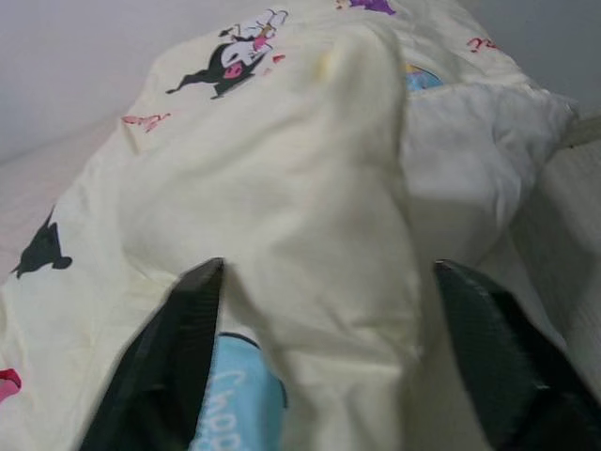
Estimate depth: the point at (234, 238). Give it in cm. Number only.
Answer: 12.1
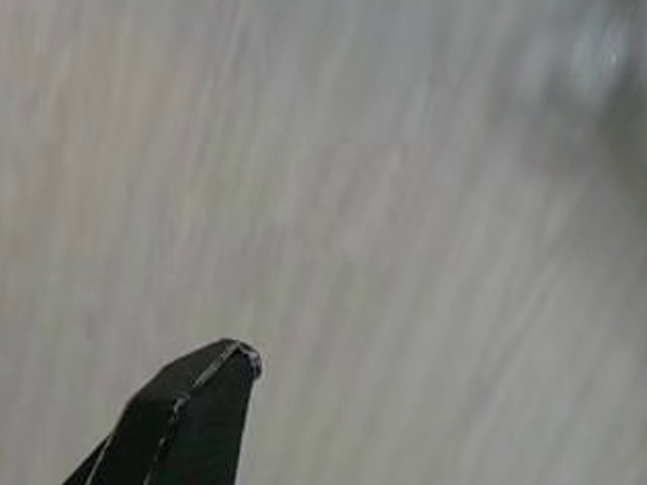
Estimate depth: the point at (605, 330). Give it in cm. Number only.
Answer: 69.0
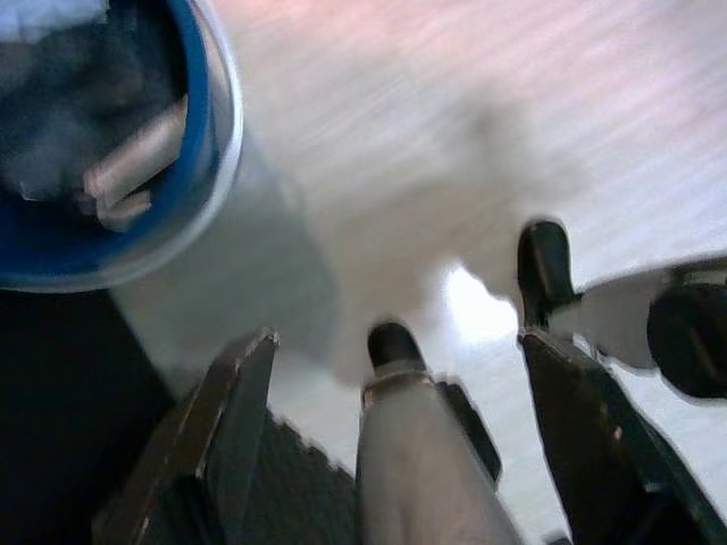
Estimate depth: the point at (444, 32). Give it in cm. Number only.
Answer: 60.2
